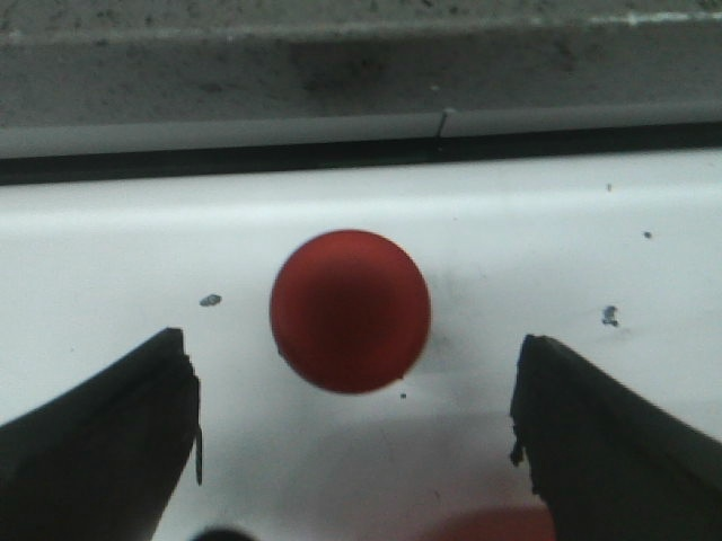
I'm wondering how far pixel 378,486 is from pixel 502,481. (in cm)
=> 4.2
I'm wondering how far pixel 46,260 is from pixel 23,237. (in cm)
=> 1.4
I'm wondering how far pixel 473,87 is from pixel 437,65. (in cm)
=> 1.7
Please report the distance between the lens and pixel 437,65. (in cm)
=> 14.8
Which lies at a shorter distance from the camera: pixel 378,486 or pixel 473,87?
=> pixel 473,87
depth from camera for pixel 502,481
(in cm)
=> 18.6
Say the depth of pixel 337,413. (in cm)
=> 19.4
